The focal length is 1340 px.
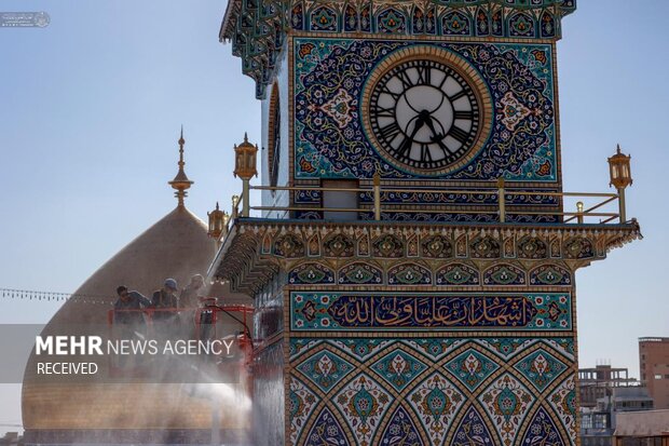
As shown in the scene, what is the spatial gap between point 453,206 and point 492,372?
7.76ft

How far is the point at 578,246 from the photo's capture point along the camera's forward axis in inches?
734

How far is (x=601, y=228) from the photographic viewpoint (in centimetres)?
1831

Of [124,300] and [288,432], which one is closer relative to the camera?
[288,432]

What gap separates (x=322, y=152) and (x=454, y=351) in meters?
3.30

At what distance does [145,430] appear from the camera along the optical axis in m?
33.6

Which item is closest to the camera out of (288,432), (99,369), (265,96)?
(288,432)

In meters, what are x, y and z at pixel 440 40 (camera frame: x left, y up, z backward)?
(-1.53, 2.62, -19.25)

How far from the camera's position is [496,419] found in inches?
719

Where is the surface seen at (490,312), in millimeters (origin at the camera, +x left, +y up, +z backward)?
(-2148, -1234, -18469)

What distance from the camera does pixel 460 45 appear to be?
19281 mm

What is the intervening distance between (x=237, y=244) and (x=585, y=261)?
16.0 feet

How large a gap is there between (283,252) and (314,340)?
126 cm

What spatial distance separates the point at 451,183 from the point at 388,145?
1032 mm

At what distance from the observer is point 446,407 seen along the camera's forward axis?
18.2 meters

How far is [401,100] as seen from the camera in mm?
19172

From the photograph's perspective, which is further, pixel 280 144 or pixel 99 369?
pixel 99 369

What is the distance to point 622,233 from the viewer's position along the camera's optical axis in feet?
60.4

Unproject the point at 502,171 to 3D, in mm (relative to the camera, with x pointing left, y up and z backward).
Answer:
(-2386, 736, -19062)

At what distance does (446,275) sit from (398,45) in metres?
3.38

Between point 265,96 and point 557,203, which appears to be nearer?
point 557,203

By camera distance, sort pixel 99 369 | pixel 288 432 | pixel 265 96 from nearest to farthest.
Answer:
pixel 288 432, pixel 265 96, pixel 99 369

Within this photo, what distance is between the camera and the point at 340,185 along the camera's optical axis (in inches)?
734
